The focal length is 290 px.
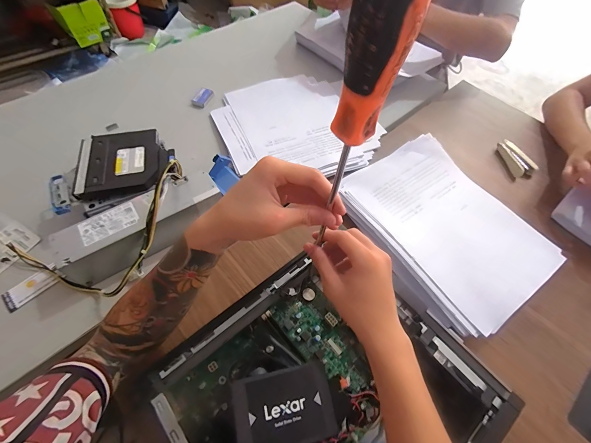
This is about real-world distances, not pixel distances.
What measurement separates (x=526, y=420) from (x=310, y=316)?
313 mm

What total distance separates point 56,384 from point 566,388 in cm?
63.2

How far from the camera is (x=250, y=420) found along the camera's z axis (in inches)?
10.91

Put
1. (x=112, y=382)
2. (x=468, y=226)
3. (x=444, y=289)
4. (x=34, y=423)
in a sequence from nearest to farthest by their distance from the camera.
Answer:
(x=34, y=423) → (x=112, y=382) → (x=444, y=289) → (x=468, y=226)

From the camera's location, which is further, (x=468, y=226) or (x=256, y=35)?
(x=256, y=35)

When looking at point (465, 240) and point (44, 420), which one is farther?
point (465, 240)

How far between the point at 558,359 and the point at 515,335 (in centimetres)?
5.7

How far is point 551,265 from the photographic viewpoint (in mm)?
446

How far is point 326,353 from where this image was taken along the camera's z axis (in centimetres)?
40.4

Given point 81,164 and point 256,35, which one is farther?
point 256,35

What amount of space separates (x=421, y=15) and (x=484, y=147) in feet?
2.138

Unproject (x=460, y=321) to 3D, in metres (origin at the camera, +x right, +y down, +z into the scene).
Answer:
(0.239, 0.146, 0.415)

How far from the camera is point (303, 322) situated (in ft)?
1.394

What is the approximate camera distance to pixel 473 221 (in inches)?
19.33

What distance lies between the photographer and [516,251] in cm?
46.2

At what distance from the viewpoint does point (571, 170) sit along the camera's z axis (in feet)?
1.758

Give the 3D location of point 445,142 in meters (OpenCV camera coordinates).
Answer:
(0.342, -0.182, 0.653)

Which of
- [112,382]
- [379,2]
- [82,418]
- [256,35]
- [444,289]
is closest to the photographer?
[379,2]

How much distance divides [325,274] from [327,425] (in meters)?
0.150

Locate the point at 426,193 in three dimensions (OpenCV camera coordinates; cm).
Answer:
(23.5, -5.0, 51.1)

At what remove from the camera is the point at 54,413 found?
0.864 feet

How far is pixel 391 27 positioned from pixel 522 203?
2.003ft

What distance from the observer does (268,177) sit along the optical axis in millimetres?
255
